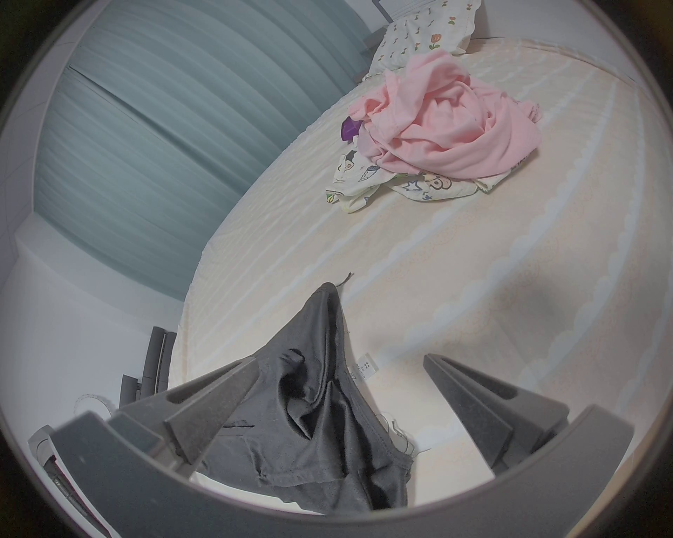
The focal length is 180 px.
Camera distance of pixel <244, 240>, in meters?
0.547 m

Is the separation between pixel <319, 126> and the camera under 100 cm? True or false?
True

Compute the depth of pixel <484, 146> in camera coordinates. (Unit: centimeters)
11.3 cm

